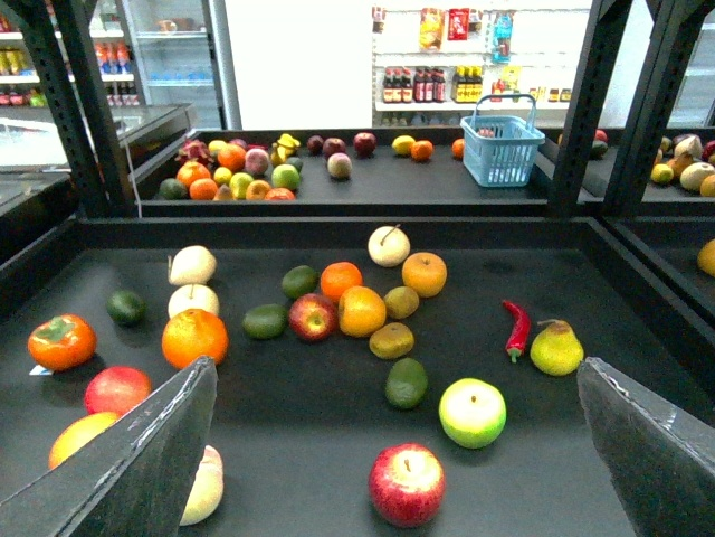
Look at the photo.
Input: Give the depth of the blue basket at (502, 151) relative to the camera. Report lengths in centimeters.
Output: I'd say 129.4 cm.
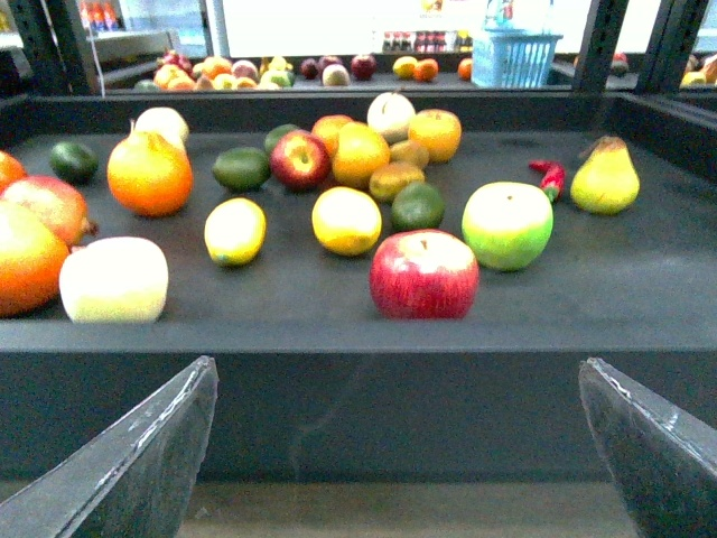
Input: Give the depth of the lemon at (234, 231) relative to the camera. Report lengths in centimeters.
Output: I'd say 43.9 cm.
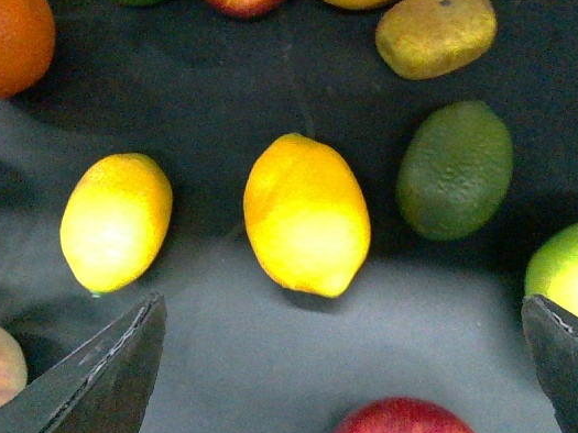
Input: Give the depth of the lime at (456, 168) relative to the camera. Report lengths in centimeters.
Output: I'd say 21.2 cm.
